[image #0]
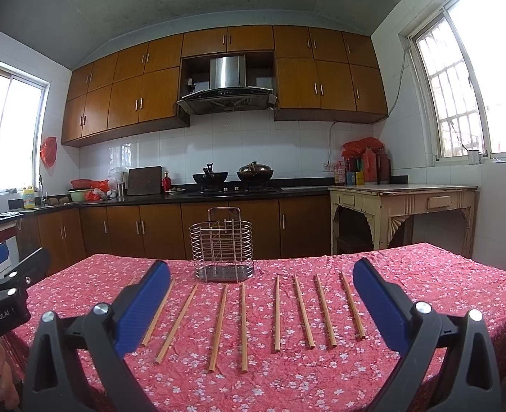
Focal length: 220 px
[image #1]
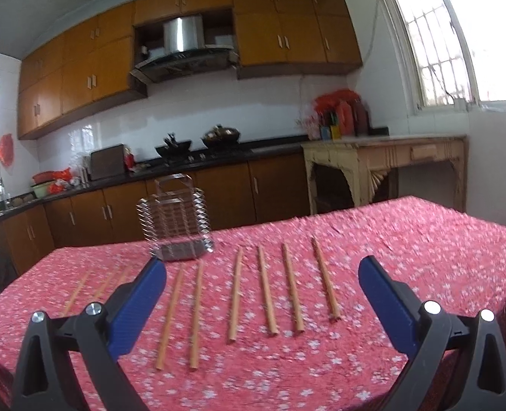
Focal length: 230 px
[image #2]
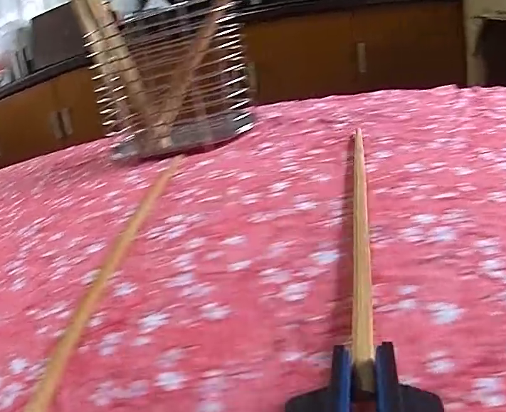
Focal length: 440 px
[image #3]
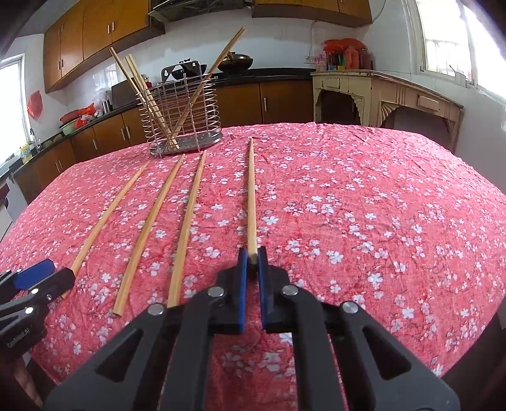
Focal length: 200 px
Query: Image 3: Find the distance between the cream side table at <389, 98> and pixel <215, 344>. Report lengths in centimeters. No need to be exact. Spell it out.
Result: ninety centimetres
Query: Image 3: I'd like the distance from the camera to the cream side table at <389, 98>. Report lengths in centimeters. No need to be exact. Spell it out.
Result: fifty-five centimetres
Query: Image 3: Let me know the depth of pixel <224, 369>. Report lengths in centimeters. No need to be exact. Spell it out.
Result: seven centimetres
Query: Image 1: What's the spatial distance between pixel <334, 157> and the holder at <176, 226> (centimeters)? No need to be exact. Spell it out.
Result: eighty-four centimetres
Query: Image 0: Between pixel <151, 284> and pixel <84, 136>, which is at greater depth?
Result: pixel <84, 136>
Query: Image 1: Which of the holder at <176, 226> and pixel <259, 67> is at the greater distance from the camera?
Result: pixel <259, 67>
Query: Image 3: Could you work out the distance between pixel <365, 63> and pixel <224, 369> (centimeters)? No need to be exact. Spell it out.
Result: two hundred eight centimetres
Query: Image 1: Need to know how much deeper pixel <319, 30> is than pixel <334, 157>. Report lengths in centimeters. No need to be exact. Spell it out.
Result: forty-nine centimetres
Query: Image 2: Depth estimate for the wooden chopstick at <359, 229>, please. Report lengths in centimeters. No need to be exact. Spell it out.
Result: nineteen centimetres
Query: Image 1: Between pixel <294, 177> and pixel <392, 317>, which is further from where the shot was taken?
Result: pixel <294, 177>
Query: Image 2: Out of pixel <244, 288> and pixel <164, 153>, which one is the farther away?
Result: pixel <164, 153>
